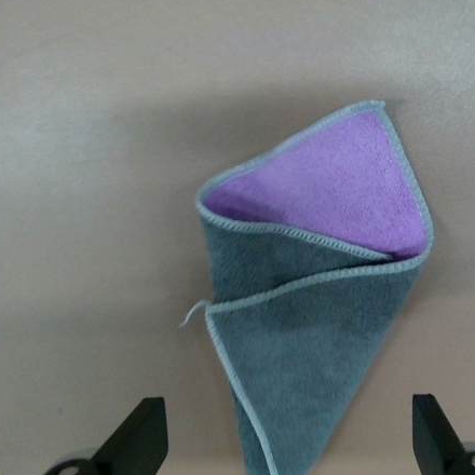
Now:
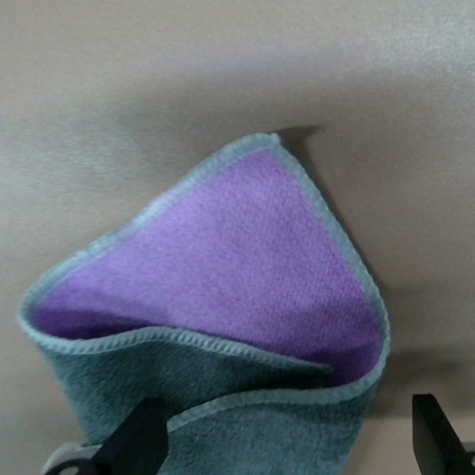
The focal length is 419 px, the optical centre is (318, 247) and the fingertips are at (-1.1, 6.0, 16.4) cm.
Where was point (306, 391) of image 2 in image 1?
[378, 265]
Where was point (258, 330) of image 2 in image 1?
[345, 230]
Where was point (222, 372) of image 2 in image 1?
[316, 258]
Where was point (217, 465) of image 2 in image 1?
[302, 324]
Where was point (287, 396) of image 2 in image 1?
[363, 271]
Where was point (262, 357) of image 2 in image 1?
[346, 248]
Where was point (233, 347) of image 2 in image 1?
[327, 240]
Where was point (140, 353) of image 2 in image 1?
[266, 239]
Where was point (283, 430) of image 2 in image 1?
[356, 295]
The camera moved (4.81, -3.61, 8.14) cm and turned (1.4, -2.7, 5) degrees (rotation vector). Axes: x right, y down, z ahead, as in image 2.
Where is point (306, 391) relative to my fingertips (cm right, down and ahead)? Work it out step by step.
Match in image 1: (378, 265)
Lens distortion: small
Without the rotation = (378, 265) rotated by (-1.4, 2.7, -5) degrees = (400, 269)
Parallax in y = 269 − 391 = -122 px
Pixels from centre = 269 − 247 = 22 px
Depth = (focal length × move down − pixels from centre × move ahead) / parallax = (419 × (-3.61) − 22 × 8.14) / (-122) = (-1512.59 − 179.08) / (-122) = -1691.67 / (-122) = 13.9 cm
Right of the camera = (x − centre x) × depth / focal length = (306 − 318) × 13.9 / 419 = -0.4 cm
Down from the camera = (y − centre y) × depth / focal length = (391 − 247) × 13.9 / 419 = 4.8 cm
Offset = (right, down, depth) − fingertips = (-0.4, 4.8, 13.9) − (-1.1, 6.0, 16.4) = (0.7, -1.2, -2.5) cm
Would the fingertips close on that exact spot? maybe
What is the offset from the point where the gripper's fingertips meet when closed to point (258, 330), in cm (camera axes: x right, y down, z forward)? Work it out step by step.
Match in image 1: (345, 230)
Lens distortion: small
Without the rotation = (345, 230) rotated by (-1.4, 2.7, -5) degrees = (364, 237)
Parallax in x = 364 − 258 = 106 px
Pixels from centre = 364 − 318 = 46 px
Depth = (focal length × move right − pixels from centre × move ahead) / parallax = (419 × 4.81 − 46 × 8.14) / 106 = (2015.39 − 374.44) / 106 = 1640.95 / 106 = 15.5 cm
Right of the camera = (x − centre x) × depth / focal length = (258 − 318) × 15.5 / 419 = -2.2 cm
Down from the camera = (y − centre y) × depth / focal length = (330 − 247) × 15.5 / 419 = 3.1 cm
Offset = (right, down, depth) − fingertips = (-2.2, 3.1, 15.5) − (-1.1, 6.0, 16.4) = (-1.1, -2.9, -0.9) cm
Would the fingertips close on that exact spot? no
